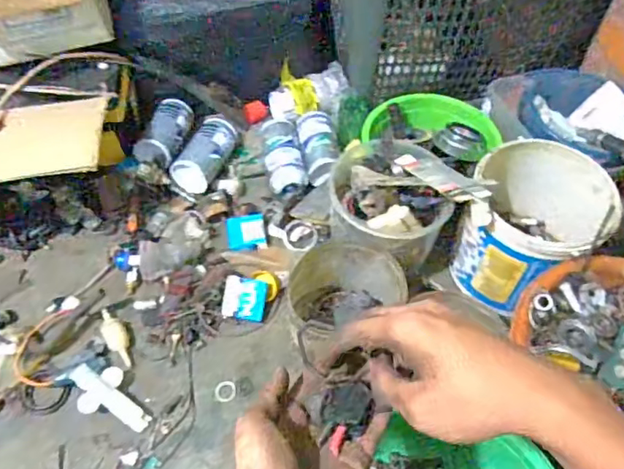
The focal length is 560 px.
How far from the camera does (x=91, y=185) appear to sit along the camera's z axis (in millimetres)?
903

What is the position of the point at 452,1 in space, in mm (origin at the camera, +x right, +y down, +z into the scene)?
(220, -364, 867)

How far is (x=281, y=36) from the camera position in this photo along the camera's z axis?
0.989 meters

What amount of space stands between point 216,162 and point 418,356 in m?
0.653

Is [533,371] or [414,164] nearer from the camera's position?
[533,371]

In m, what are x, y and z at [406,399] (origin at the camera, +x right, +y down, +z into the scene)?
(0.058, 0.100, 0.343)

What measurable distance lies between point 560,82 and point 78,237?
82.9 centimetres

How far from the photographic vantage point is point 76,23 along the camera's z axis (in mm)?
839

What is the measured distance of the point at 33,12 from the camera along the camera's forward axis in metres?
0.808

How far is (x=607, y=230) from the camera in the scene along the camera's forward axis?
2.124 feet

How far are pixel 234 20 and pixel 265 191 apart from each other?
0.979ft

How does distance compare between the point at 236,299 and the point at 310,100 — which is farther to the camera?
the point at 310,100

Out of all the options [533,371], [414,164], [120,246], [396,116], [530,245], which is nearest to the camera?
[533,371]

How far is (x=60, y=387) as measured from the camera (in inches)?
29.74

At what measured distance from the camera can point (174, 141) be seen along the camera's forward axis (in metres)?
0.969

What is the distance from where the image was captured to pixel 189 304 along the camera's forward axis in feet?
2.670

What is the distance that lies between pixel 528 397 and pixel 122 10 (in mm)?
831

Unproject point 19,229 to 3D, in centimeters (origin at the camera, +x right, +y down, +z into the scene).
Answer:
(-45.3, -0.9, 87.8)

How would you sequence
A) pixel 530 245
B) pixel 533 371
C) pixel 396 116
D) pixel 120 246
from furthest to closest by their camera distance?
pixel 396 116 → pixel 120 246 → pixel 530 245 → pixel 533 371

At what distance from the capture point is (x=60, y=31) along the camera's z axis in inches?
32.85

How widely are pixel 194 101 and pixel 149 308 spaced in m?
0.391

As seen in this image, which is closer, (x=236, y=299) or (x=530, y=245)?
(x=530, y=245)

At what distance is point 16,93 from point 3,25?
3.88 inches
